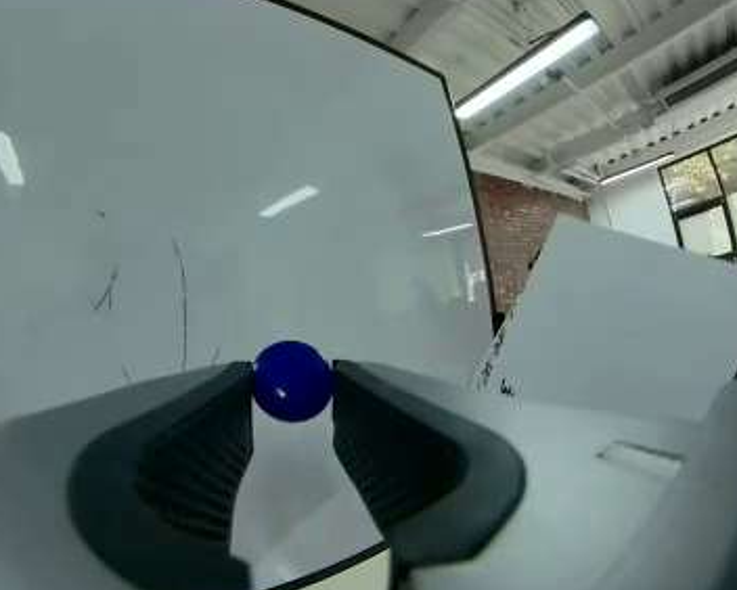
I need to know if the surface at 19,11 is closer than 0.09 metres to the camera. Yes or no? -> No
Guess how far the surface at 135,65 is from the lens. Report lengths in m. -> 0.231 metres
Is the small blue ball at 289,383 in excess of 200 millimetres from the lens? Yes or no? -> No
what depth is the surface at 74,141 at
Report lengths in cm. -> 19.9 centimetres
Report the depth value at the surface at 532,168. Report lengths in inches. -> 168.9 inches
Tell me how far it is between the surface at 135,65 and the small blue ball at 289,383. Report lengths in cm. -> 39.3 centimetres
